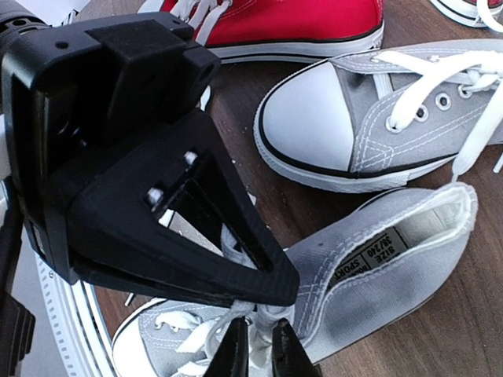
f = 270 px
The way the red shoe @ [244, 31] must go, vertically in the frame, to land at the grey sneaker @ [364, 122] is down.
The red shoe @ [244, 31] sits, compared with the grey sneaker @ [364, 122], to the left in the photo.
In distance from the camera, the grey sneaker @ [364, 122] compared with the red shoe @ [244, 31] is closer.
